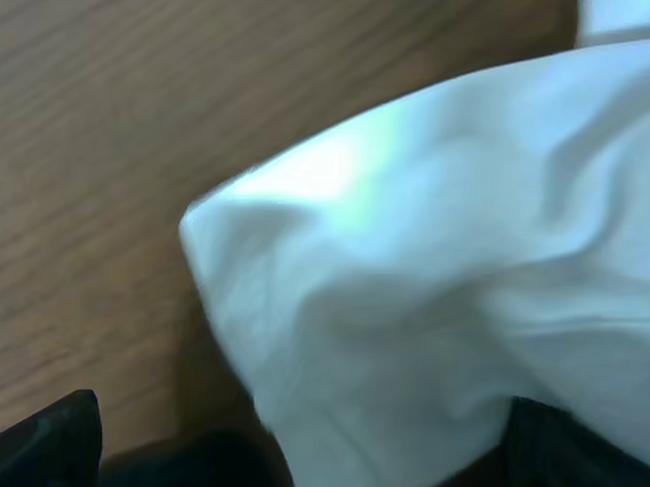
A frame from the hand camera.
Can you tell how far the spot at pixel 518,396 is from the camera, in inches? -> The spot at pixel 518,396 sits about 3.8 in away.
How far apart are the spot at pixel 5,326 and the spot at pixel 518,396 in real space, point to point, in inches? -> Approximately 5.2 in.
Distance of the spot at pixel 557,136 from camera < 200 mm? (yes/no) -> yes
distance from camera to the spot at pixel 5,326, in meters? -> Estimated at 0.133 m.
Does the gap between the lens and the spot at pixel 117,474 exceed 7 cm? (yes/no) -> yes
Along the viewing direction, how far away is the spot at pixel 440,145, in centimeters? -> Looks like 10.9 cm.
